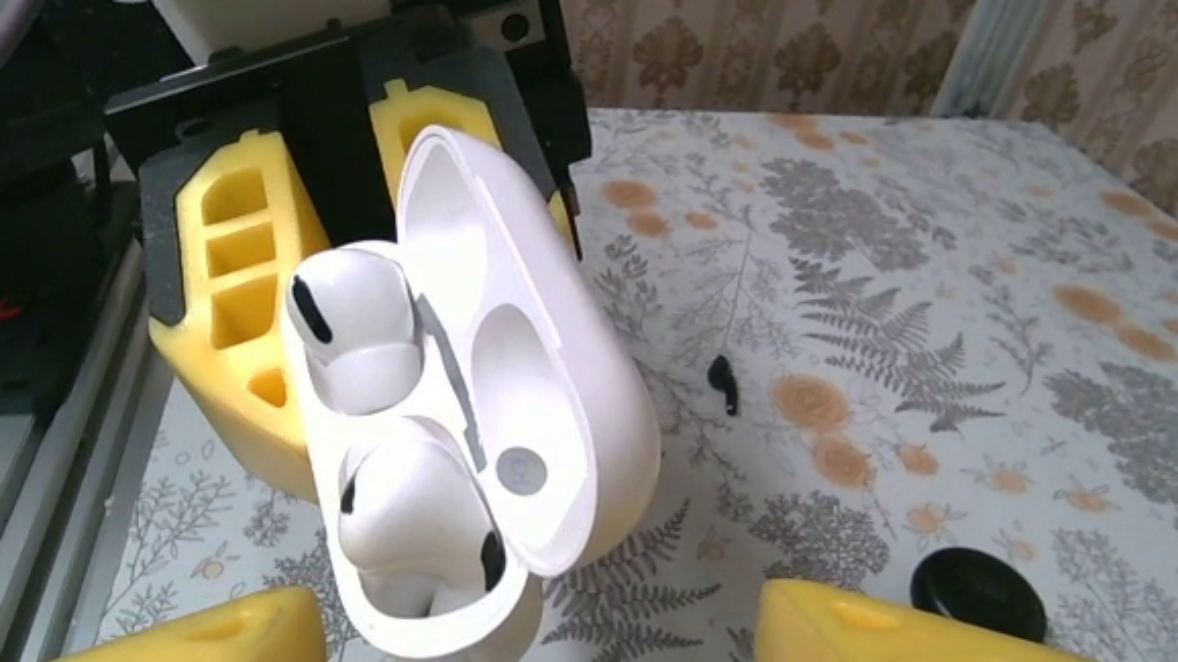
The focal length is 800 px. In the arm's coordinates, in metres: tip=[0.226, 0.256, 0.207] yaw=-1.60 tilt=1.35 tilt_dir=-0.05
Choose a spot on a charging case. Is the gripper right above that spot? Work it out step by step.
Charging case: pixel (532, 392)
Where the gripper would land: (541, 622)
Gap right in the picture ≈ -0.003 m
Gap up in the picture ≈ 0.013 m
Picture right, in the arm's axes = (cos(yaw), sin(yaw)) = (cos(-1.60), sin(-1.60)) = (-0.029, -1.000)
Picture up, in the arm's axes = (-sin(yaw), cos(yaw)) = (1.000, -0.029)
Move = gap right × picture right + gap up × picture up = -0.003 × (-0.029, -1.000) + 0.013 × (1.000, -0.029) = (0.013, 0.003) m
New position = tip + move = (0.226, 0.256) + (0.013, 0.003) = (0.239, 0.259) m
Distance to move = √(0.013² + 0.003²) = 0.013 m
Lined up (within 0.02 m)? 0.013 < 0.02, so yes
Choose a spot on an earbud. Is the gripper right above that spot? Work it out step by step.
Earbud: pixel (351, 300)
Where the gripper would land: (541, 622)
Gap right in the picture ≈ -0.026 m
Gap up in the picture ≈ 0.028 m
Picture right, in the arm's axes = (cos(yaw), sin(yaw)) = (cos(-1.60), sin(-1.60)) = (-0.029, -1.000)
Picture up, in the arm's axes = (-sin(yaw), cos(yaw)) = (1.000, -0.029)
Move = gap right × picture right + gap up × picture up = -0.026 × (-0.029, -1.000) + 0.028 × (1.000, -0.029) = (0.029, 0.025) m
New position = tip + move = (0.226, 0.256) + (0.029, 0.025) = (0.255, 0.281) m
Distance to move = √(0.029² + 0.025²) = 0.038 m
Lined up (within 0.02 m)? 0.038 ≥ 0.02, so no
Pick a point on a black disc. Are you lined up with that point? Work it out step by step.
Black disc: pixel (971, 585)
Where the gripper would land: (541, 622)
Gap right in the picture ≈ 0.191 m
Gap up in the picture ≈ 0.129 m
Picture right, in the arm's axes = (cos(yaw), sin(yaw)) = (cos(-1.60), sin(-1.60)) = (-0.029, -1.000)
Picture up, in the arm's axes = (-sin(yaw), cos(yaw)) = (1.000, -0.029)
Move = gap right × picture right + gap up × picture up = 0.191 × (-0.029, -1.000) + 0.129 × (1.000, -0.029) = (0.123, -0.195) m
New position = tip + move = (0.226, 0.256) + (0.123, -0.195) = (0.349, 0.061) m
Distance to move = √(0.123² + (-0.195)²) = 0.231 m
Lined up (within 0.02 m)? 0.231 ≥ 0.02, so no
